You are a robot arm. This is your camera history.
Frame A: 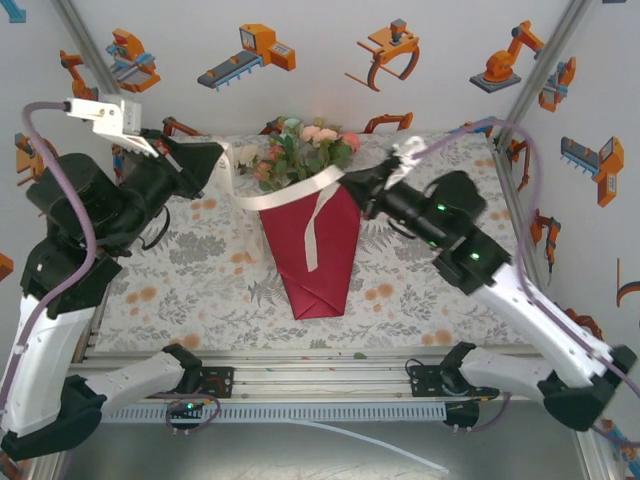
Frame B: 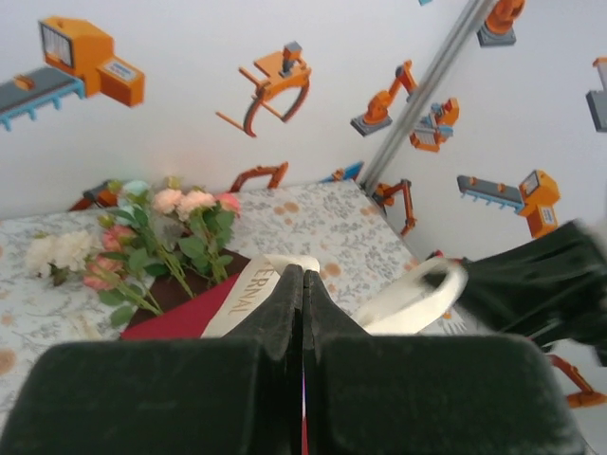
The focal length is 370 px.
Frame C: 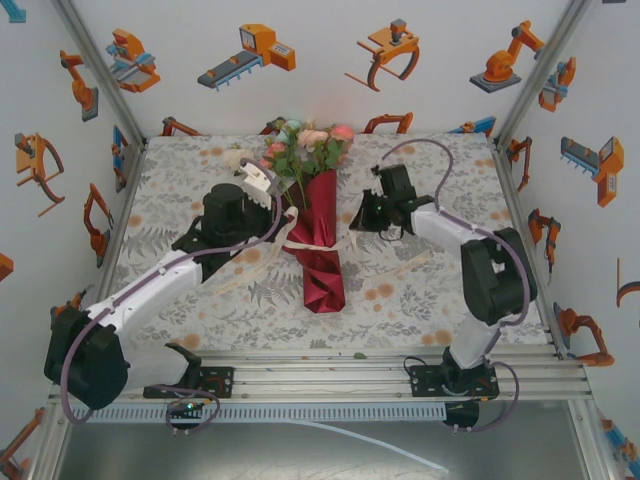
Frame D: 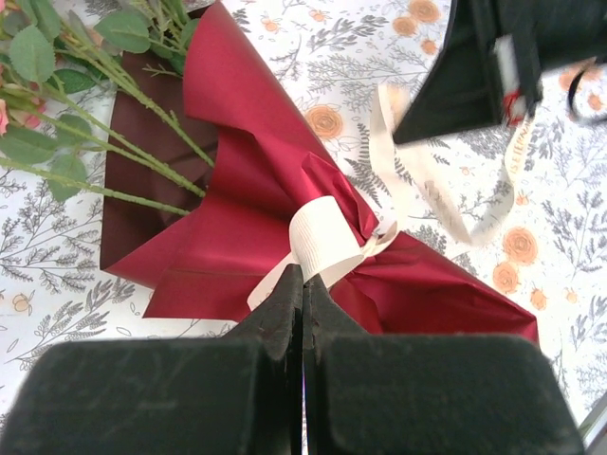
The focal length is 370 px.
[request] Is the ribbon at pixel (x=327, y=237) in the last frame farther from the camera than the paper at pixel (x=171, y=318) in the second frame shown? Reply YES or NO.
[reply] NO
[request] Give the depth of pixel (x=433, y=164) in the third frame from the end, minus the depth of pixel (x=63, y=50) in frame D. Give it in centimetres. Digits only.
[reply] 65.9
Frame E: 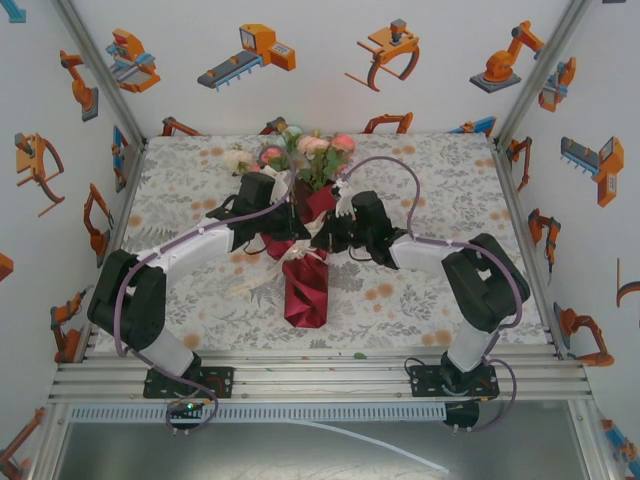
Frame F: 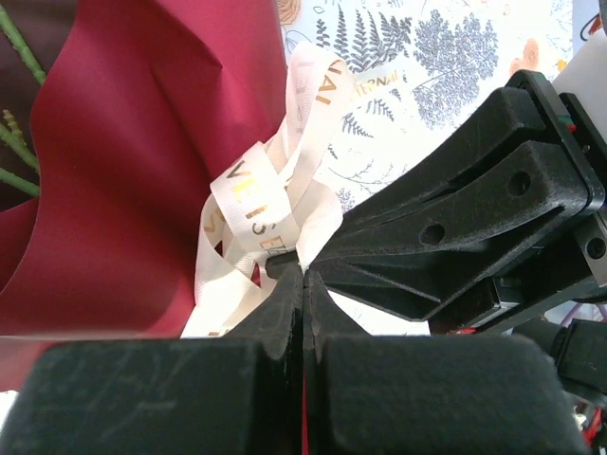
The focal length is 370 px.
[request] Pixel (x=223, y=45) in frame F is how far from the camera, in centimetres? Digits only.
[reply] 15.1
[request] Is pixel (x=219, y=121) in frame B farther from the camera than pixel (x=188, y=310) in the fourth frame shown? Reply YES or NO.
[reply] YES
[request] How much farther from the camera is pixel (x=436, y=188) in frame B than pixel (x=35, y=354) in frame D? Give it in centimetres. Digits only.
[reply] 70.6
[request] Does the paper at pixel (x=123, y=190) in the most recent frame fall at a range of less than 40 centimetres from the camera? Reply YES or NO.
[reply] YES
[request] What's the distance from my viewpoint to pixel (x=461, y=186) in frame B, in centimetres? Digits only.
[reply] 92.5
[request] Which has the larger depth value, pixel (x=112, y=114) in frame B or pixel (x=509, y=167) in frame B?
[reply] pixel (x=509, y=167) in frame B
